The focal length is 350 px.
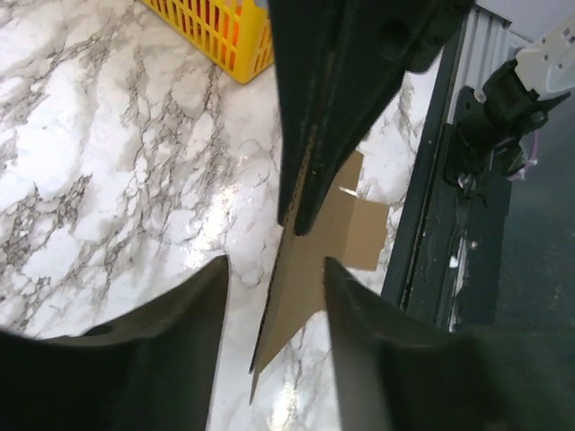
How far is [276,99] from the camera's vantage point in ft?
1.653

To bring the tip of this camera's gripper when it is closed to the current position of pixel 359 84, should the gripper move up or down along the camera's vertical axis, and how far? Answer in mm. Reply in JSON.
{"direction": "up", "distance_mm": 57}

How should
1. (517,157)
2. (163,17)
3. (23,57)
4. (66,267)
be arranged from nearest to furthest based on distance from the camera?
(66,267) → (23,57) → (163,17) → (517,157)

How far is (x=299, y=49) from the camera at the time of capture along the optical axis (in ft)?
0.319

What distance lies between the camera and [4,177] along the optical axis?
385 millimetres

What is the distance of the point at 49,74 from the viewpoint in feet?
1.435

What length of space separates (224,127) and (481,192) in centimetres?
38.9

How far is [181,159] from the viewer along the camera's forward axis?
0.440m

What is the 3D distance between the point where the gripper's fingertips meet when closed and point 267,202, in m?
0.302

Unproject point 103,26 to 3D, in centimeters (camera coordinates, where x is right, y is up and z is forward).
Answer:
(-25.6, 26.6, 47.9)

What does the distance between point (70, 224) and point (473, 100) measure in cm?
61.8

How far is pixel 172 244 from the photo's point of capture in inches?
15.87

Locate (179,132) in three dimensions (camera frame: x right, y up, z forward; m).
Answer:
(-0.142, 0.112, 0.451)

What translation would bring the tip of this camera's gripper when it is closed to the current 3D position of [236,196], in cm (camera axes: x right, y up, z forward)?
(-6.0, 4.8, 29.1)

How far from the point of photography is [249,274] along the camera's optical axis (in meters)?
0.412

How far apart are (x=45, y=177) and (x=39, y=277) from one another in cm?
11.4

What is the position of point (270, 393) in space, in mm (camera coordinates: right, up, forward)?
(-20, -186, 374)

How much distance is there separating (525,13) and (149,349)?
869mm

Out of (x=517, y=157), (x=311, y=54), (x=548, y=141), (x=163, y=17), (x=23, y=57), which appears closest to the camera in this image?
(x=311, y=54)

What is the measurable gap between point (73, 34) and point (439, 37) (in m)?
0.517

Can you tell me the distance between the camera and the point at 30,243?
0.369 metres

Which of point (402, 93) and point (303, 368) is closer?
point (303, 368)

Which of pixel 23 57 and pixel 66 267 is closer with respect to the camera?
pixel 66 267

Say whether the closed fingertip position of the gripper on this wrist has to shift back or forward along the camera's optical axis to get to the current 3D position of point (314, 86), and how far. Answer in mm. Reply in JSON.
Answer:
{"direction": "back", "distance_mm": 46}

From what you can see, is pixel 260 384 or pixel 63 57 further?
pixel 63 57

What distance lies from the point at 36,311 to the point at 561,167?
0.772 metres

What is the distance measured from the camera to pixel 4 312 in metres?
0.343
